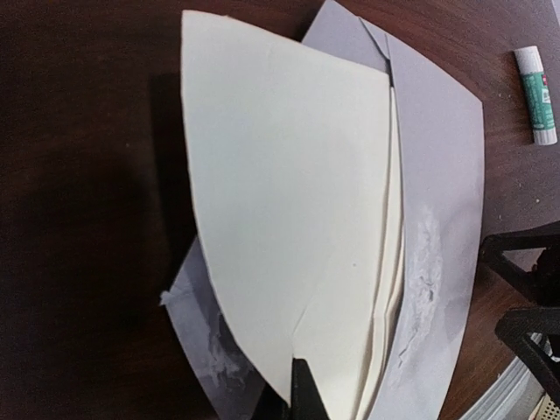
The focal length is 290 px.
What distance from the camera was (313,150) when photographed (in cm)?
9.5

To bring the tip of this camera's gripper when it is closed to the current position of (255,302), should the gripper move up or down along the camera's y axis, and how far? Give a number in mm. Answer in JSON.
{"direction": "up", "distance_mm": 28}

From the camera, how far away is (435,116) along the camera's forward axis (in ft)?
0.420

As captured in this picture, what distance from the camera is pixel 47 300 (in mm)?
66

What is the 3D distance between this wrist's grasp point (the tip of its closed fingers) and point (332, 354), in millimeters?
22

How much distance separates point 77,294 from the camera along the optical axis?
0.233 feet

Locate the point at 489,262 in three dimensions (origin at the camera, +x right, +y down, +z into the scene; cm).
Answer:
(12.8, 2.7, 15.5)

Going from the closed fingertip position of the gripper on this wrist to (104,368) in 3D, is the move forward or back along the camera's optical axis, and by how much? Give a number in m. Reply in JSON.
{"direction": "back", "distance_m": 0.018}

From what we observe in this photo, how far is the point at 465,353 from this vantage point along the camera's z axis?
17.4cm

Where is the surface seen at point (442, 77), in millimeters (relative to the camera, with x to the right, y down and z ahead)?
(83, -76, 130)

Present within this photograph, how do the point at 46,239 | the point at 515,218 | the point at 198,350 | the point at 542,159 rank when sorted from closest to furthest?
the point at 46,239
the point at 198,350
the point at 515,218
the point at 542,159

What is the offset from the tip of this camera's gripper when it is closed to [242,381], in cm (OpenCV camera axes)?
(-1.7, 0.5, 0.2)

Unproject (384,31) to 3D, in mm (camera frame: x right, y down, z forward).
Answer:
(44, -84, 110)

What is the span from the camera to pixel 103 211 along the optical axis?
0.240 feet

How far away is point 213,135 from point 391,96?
8.0 centimetres

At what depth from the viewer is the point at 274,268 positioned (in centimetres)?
9.0

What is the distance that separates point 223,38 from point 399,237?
0.102m

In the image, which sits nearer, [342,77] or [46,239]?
[46,239]

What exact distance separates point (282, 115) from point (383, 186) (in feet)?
0.168

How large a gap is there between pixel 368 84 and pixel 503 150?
13.9 cm

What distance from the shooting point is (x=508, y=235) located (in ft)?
0.479

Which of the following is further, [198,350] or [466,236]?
[466,236]

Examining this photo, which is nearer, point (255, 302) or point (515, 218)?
point (255, 302)

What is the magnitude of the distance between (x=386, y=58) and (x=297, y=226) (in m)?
0.084

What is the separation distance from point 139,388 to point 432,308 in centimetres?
14.2

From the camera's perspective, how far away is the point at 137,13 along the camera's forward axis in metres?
0.069

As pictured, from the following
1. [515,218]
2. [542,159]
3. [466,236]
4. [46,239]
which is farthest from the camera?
[542,159]
